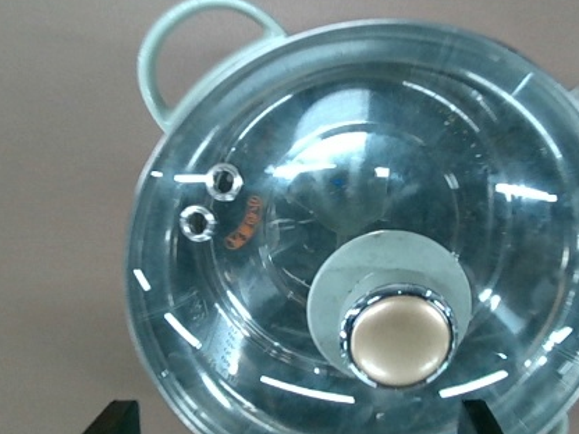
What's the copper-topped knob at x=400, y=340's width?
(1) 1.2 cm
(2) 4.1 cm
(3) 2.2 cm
(2)

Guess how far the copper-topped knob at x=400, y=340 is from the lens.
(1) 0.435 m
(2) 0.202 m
(2)

